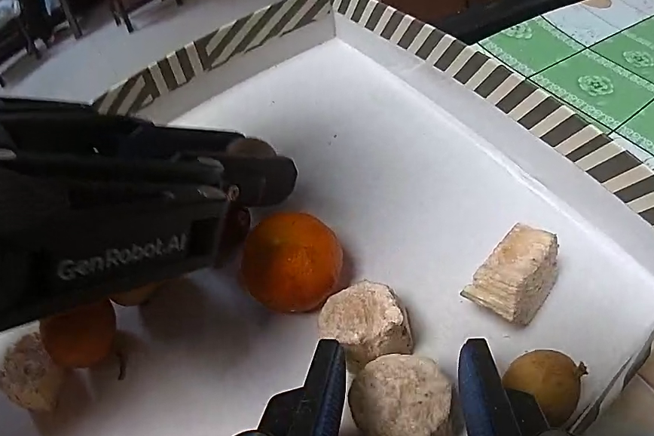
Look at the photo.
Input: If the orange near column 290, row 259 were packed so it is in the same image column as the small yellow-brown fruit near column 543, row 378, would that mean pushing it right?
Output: yes
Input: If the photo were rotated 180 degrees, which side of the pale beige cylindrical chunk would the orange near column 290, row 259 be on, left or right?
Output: right
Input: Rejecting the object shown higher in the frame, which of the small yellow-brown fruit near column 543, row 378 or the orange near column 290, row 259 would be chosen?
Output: the small yellow-brown fruit
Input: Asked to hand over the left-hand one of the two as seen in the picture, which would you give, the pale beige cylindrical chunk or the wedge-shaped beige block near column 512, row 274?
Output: the pale beige cylindrical chunk
